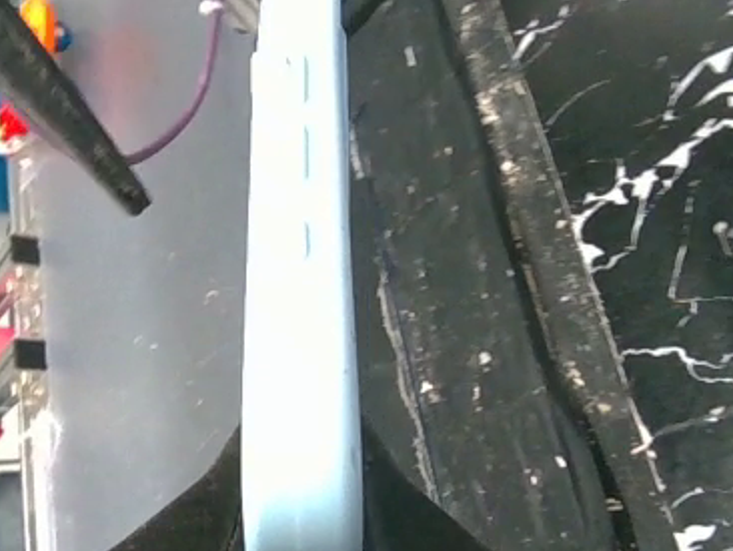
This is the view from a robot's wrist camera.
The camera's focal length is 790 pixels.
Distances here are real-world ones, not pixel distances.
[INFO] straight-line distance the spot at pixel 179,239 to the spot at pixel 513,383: 29 cm
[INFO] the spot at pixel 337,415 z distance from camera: 8 cm
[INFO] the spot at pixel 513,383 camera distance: 31 cm
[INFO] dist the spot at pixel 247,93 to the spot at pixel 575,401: 29 cm
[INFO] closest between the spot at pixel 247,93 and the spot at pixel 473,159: the spot at pixel 473,159
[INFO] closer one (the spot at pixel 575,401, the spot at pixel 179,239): the spot at pixel 575,401
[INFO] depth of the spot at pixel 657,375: 26 cm
